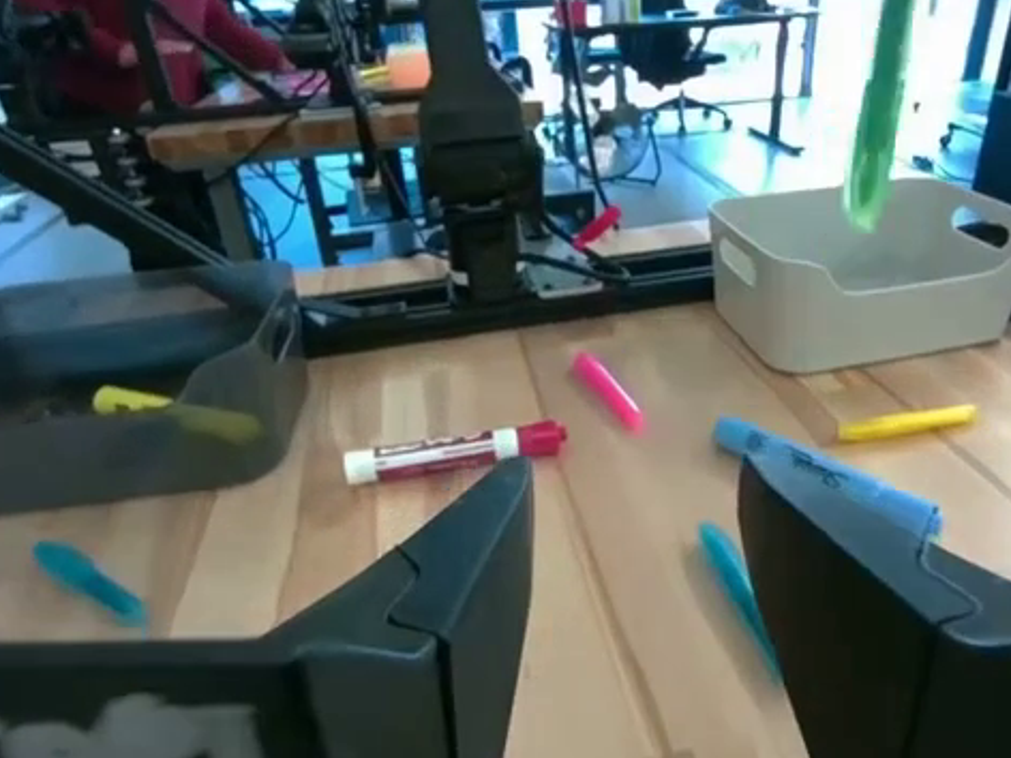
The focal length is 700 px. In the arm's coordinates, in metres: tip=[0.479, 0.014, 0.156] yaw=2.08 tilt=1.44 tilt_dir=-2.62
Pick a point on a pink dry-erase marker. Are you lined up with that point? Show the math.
Pink dry-erase marker: pixel (590, 369)
Going straight down, the gripper lands: below the image
Offset right in the image ~ -0.018 m
Offset up in the image ~ 0.317 m
Image right, in the arm's axes = (cos(yaw), sin(yaw)) = (cos(2.08), sin(2.08)) = (-0.487, 0.873)
Image up, in the arm's axes = (-sin(yaw), cos(yaw)) = (-0.873, -0.487)
Move = offset right * image right + offset up * image up = -0.018 * (-0.487, 0.873) + 0.317 * (-0.873, -0.487) = (-0.268, -0.170) m
Target = tip + move = (0.479, 0.014) + (-0.268, -0.170) = (0.211, -0.156) m
Length of the move = sqrt((-0.268)**2 + (-0.170)**2) = 0.317 m
Lined up (within 0.02 m)? 0.317 >= 0.02, so no
